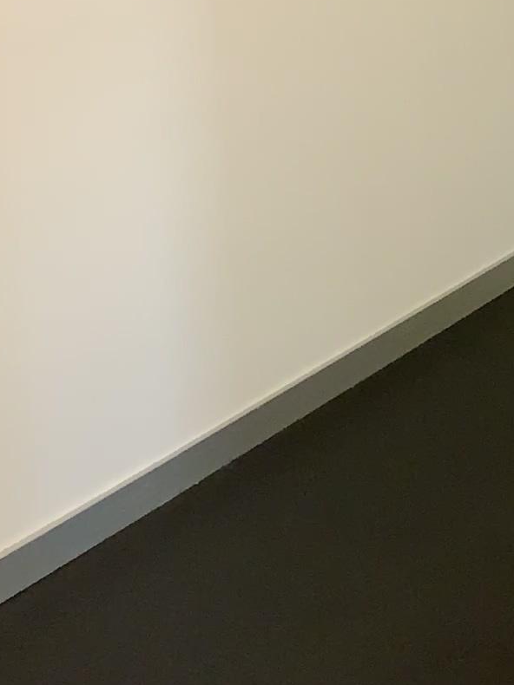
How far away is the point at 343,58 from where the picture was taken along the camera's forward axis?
2.36 meters

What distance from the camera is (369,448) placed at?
2.51 meters

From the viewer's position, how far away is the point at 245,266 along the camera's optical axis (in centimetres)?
237

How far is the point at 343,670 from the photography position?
80.6 inches

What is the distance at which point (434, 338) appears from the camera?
2811mm

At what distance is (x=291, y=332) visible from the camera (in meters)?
2.51

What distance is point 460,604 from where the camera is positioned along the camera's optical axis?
7.05ft

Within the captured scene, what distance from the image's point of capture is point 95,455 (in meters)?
2.26

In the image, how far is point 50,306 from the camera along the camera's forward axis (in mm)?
2086

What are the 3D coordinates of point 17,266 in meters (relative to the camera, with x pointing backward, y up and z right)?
(-2.02, 0.11, -0.34)
